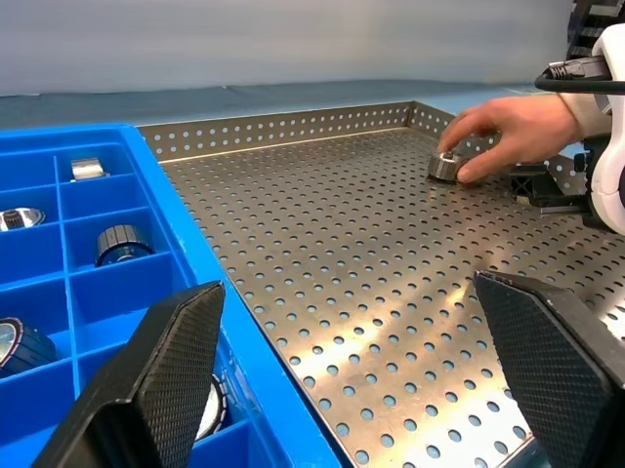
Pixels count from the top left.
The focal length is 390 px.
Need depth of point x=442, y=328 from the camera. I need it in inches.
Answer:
Roughly 10.4 inches from the viewpoint.
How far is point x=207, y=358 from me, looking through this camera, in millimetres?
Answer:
90 millimetres or so.
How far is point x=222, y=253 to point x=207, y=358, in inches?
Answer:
Looks like 9.1 inches.
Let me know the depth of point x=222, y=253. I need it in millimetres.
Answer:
About 314 millimetres.
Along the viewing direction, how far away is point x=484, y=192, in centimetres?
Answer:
44.3 centimetres from the camera.
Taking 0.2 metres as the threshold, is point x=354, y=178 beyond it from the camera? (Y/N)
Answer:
Y.
